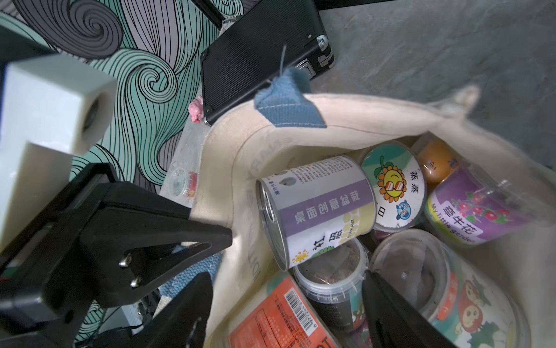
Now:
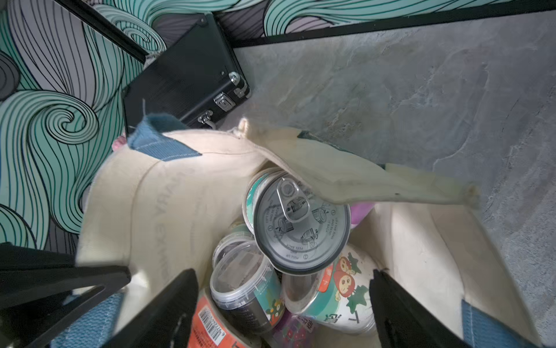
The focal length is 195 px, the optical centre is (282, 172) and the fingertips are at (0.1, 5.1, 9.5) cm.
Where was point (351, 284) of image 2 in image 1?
[478, 318]
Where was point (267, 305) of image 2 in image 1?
[356, 307]
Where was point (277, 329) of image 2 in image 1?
[356, 332]
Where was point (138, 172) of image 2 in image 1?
[245, 133]
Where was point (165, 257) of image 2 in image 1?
[251, 224]
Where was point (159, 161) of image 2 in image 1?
[270, 125]
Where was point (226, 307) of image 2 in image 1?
[316, 299]
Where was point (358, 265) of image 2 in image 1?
[485, 294]
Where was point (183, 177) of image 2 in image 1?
[278, 146]
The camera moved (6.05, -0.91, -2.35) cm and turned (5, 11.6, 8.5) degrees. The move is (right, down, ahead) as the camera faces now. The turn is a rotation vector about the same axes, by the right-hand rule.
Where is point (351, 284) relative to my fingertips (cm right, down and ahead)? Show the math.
Match in image 1: (478, 318)
Lens distortion: small
With the camera's turn undone = (478, 318) rotated by (-5, -11.6, -8.5) degrees = (437, 293)
Disparity in x = 437 - 351 = 86 px
Pixels from centre = 437 - 282 = 155 px
Depth = (focal length * move right - pixels from centre * move ahead) / disparity = (195 * 6.05 - 155 * (-2.35)) / 86 = (1179.75 - (-364.25)) / 86 = 1544 / 86 = 18.0 cm
Right of the camera ≈ 6.3 cm
Down from the camera ≈ 9.7 cm
From the fingertips = (right, down, depth) - fingertips = (6.3, 9.7, 18.0) - (0.1, 5.1, 9.5) = (6.2, 4.6, 8.5) cm
Between the fingers? no
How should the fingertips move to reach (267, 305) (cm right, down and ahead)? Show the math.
Match in image 1: (356, 307)
Lens distortion: small
With the camera's turn undone = (356, 307) rotated by (-5, -11.6, -8.5) degrees = (337, 314)
Disparity in x = 337 - 267 = 70 px
Pixels from centre = 337 - 282 = 55 px
Depth = (focal length * move right - pixels from centre * move ahead) / disparity = (195 * 6.05 - 55 * (-2.35)) / 70 = (1179.75 - (-129.25)) / 70 = 1309 / 70 = 18.7 cm
Right of the camera ≈ -1.5 cm
Down from the camera ≈ 11.9 cm
From the fingertips = (right, down, depth) - fingertips = (-1.5, 11.9, 18.7) - (0.1, 5.1, 9.5) = (-1.6, 6.8, 9.2) cm
Between the fingers? no
